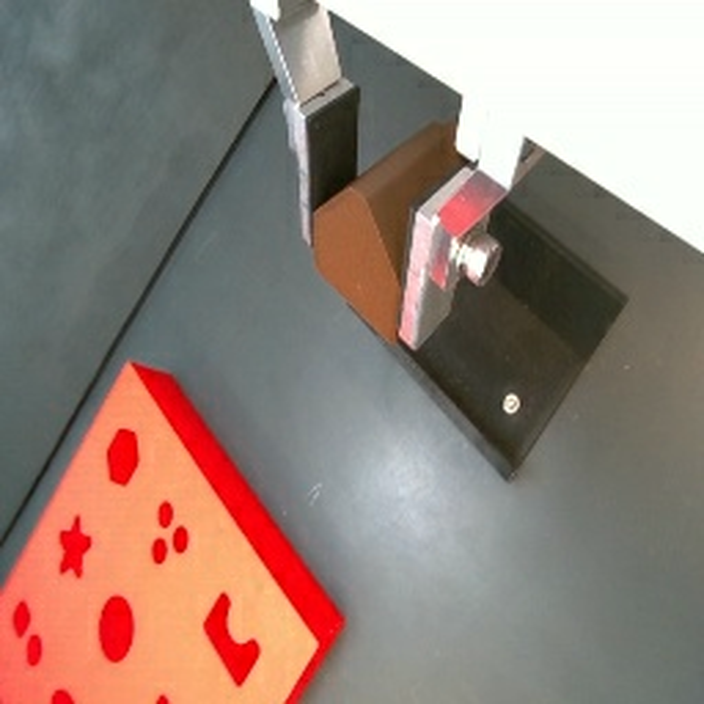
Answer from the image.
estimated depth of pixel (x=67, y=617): 13.3 in.
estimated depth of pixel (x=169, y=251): 16.7 in.
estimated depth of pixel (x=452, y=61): 3.2 in.
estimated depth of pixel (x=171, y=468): 12.7 in.
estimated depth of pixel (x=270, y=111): 15.9 in.
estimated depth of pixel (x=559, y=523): 10.7 in.
